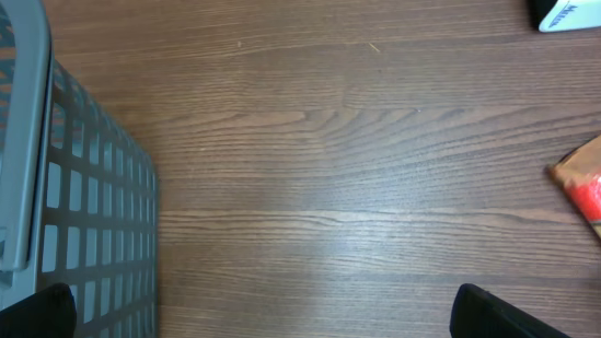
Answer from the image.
If I wanted my jaws lined up with the grey basket at 31,177, how far would I slide sideways (mm)? Use a full sentence.
Answer: The left-right offset of the grey basket at 31,177 with respect to the end effector is 100 millimeters to the left.
What depth would a depth sensor at the camera report for the grey basket at 31,177 (mm)? Use a full sentence.
Answer: From the viewpoint of this photo, the grey basket at 31,177 is 157 millimeters away.
